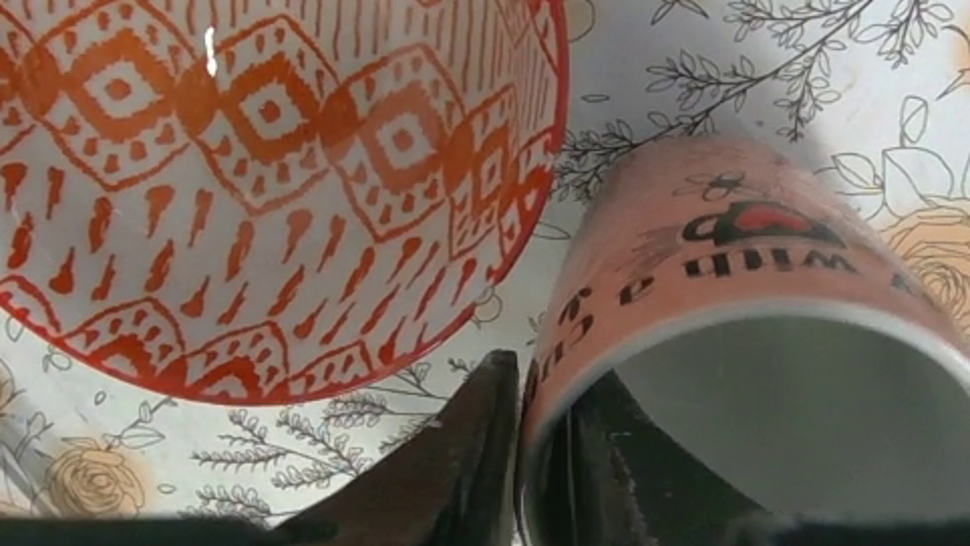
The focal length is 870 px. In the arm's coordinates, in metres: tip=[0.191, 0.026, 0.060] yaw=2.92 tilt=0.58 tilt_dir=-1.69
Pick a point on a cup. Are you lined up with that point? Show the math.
Cup: pixel (785, 353)
Spot straight below the gripper: (542, 370)
Offset right in the image: about 0.047 m
Offset up in the image: about -0.007 m
Image right, in the arm's axes = (cos(yaw), sin(yaw)) = (cos(2.92), sin(2.92)) = (-0.976, 0.220)
Image up, in the arm's axes = (-sin(yaw), cos(yaw)) = (-0.220, -0.976)
Move = offset right * image right + offset up * image up = 0.047 * (-0.976, 0.220) + (-0.007) * (-0.220, -0.976) = (-0.044, 0.017) m
Goal = tip + move = (0.191, 0.026) + (-0.044, 0.017) = (0.147, 0.043) m
Length of the move = sqrt((-0.044)^2 + 0.017^2) = 0.047 m
Lined up (within 0.02 m)? 0.047 >= 0.02, so no
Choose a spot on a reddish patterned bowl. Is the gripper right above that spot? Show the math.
Reddish patterned bowl: pixel (210, 3)
Spot straight below the gripper: (542, 370)
Offset right in the image: about -0.072 m
Offset up in the image: about 0.061 m
Image right, in the arm's axes = (cos(yaw), sin(yaw)) = (cos(2.92), sin(2.92)) = (-0.976, 0.220)
Image up, in the arm's axes = (-sin(yaw), cos(yaw)) = (-0.220, -0.976)
Move = offset right * image right + offset up * image up = -0.072 * (-0.976, 0.220) + 0.061 * (-0.220, -0.976) = (0.057, -0.075) m
Goal = tip + move = (0.191, 0.026) + (0.057, -0.075) = (0.248, -0.049) m
Length of the move = sqrt(0.057^2 + (-0.075)^2) = 0.094 m
Lined up (within 0.02 m)? 0.094 >= 0.02, so no
